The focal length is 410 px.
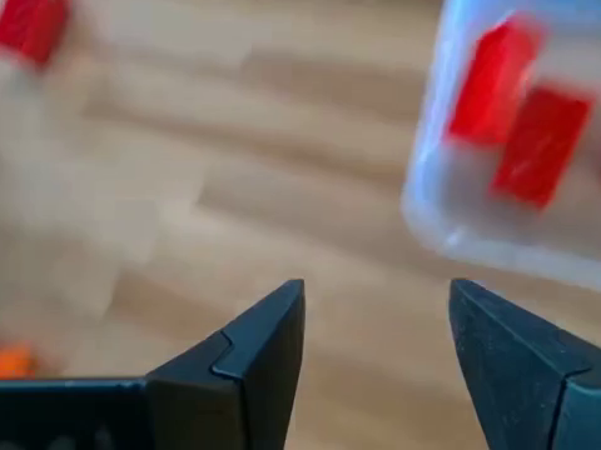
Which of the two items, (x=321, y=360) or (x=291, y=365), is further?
(x=321, y=360)

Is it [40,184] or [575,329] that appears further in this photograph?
[40,184]

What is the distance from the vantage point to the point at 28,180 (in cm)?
32.8

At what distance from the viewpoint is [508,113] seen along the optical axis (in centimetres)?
20.6

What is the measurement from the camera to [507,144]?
0.21 m

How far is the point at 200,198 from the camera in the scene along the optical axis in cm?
28.7

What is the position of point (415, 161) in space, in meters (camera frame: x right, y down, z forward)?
(0.072, -0.040, 0.248)

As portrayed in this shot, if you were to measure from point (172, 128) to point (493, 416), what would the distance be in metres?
0.28

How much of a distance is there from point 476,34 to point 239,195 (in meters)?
0.18

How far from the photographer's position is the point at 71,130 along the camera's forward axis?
32.0cm

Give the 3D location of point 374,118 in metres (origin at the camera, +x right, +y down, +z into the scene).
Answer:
(0.048, -0.069, 0.257)

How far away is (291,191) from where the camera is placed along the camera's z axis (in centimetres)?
26.9

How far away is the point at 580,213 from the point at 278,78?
20.8 cm

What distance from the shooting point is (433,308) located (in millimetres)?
239

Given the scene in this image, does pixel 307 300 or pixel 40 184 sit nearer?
pixel 307 300

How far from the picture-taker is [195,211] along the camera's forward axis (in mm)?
287

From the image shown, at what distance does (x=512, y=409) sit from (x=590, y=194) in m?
0.20
